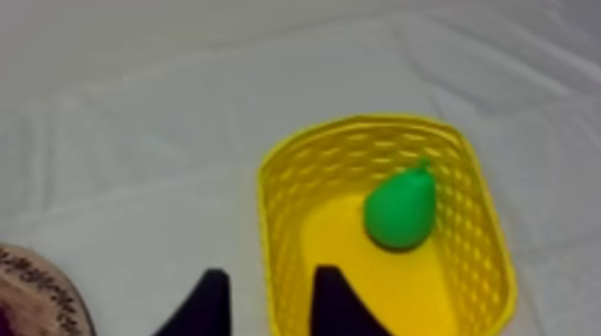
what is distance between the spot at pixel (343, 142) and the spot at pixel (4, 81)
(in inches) 18.2
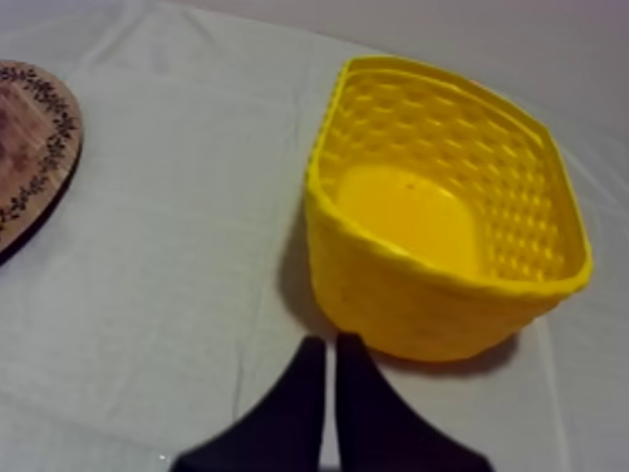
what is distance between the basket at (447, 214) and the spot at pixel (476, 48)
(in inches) 12.4
